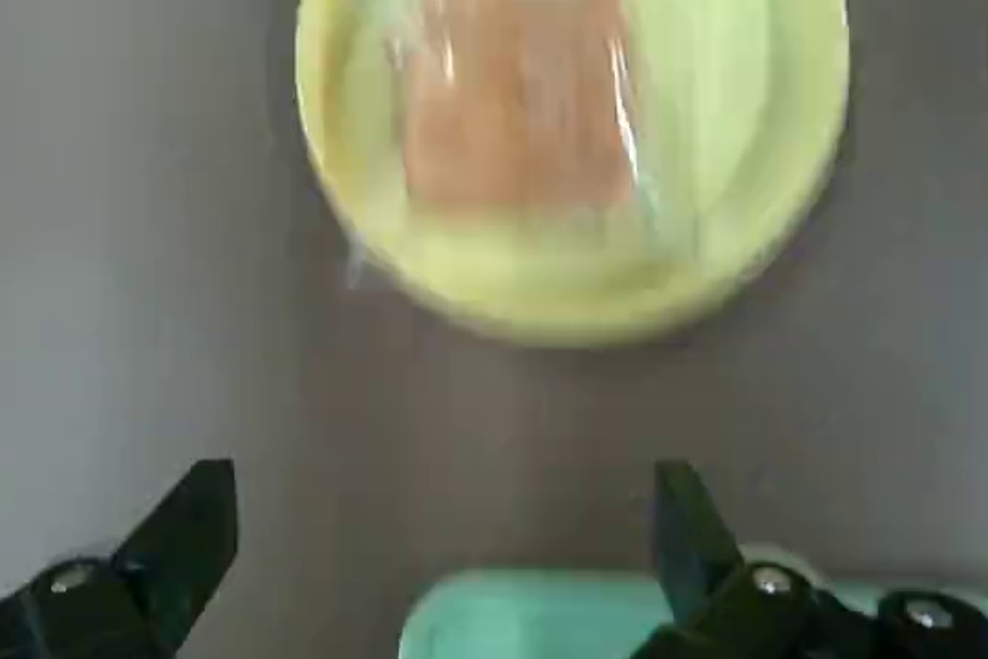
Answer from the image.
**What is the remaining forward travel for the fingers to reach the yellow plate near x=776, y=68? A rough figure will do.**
10 cm

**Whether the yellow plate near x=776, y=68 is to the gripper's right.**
Yes

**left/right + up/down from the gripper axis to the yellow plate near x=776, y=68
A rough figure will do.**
11 cm to the right, 10 cm up

